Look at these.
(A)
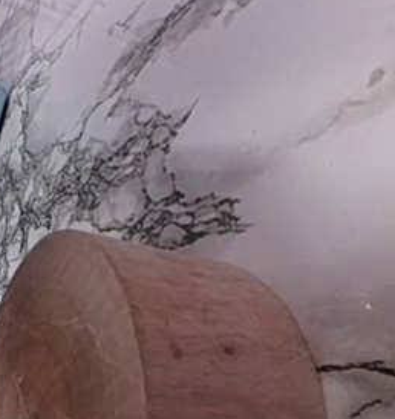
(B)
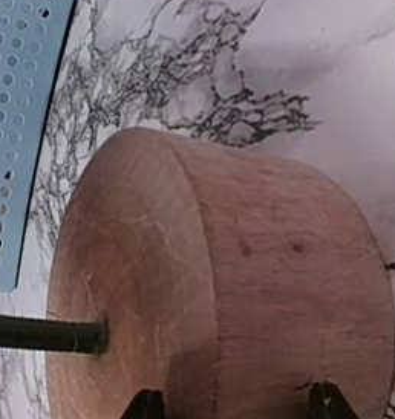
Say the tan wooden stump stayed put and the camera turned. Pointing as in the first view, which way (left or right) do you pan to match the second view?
left
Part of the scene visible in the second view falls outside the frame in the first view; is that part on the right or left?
left
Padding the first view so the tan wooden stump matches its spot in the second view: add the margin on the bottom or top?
bottom
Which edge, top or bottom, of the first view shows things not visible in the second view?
top
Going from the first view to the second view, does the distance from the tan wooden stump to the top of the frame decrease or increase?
decrease
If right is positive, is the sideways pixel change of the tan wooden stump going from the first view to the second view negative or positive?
positive
